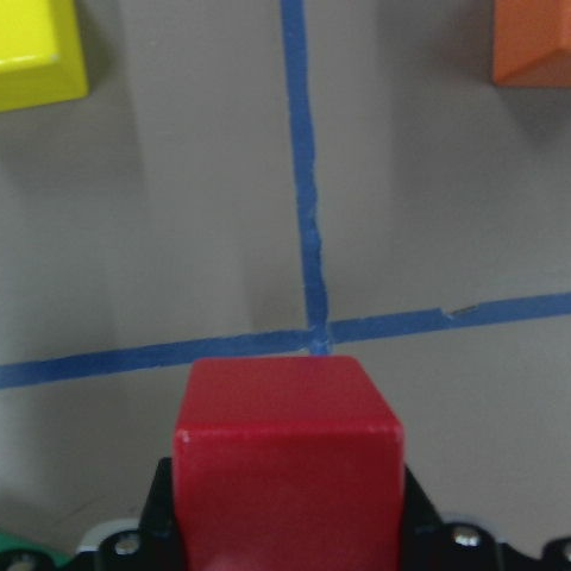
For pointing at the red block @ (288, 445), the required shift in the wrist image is up.
